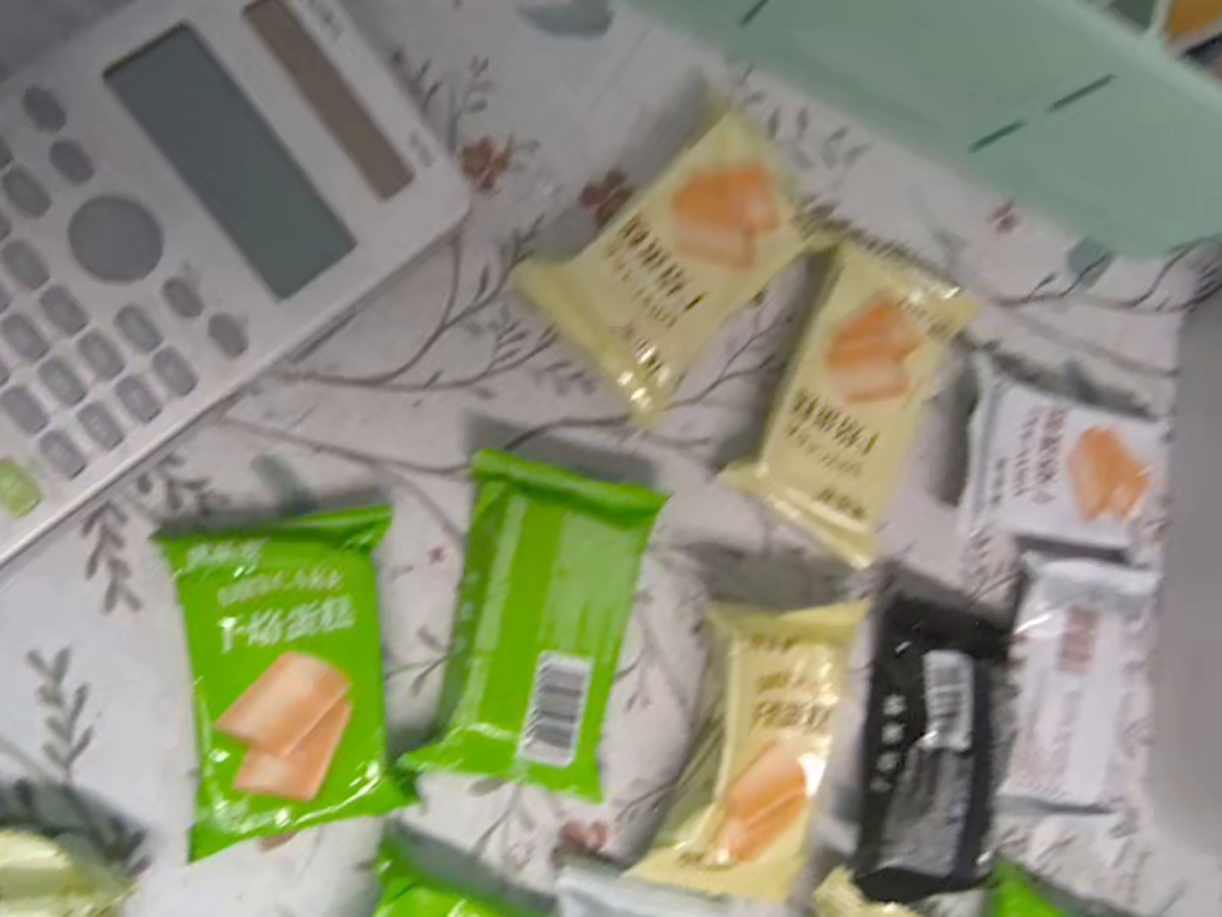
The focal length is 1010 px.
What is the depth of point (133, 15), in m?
0.229
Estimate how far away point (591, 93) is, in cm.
28.3
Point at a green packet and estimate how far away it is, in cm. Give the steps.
Pixel: (563, 525)
Opposite edges: (456, 611), (622, 651)
Size in pixels = √((622 − 456)² + (651 − 611)²) = 171 px
True size ≈ 4.4 cm
Distance = focal length × true size / size in pixels = 1010 × 4.4 / 171 = 26.0 cm
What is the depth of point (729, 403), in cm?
29.6
